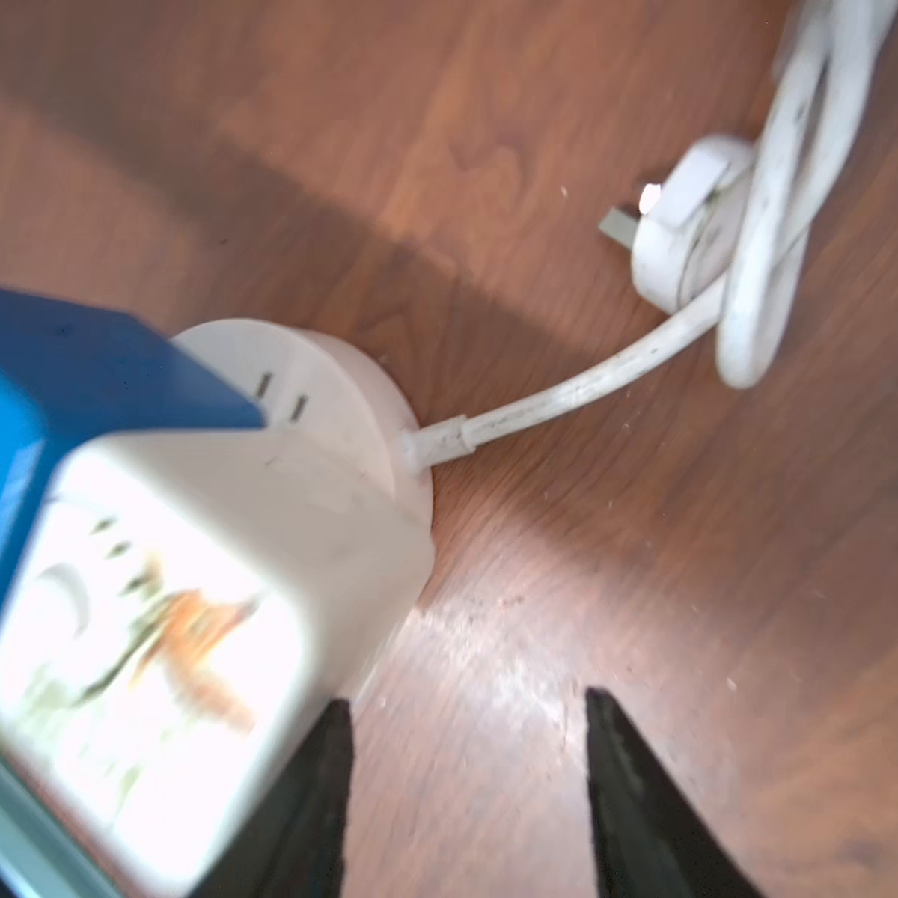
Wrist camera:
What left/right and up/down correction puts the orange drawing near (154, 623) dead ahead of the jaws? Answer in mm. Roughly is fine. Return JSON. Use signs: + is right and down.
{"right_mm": -54, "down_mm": -27}
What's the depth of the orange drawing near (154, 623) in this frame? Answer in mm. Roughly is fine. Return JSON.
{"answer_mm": 82}
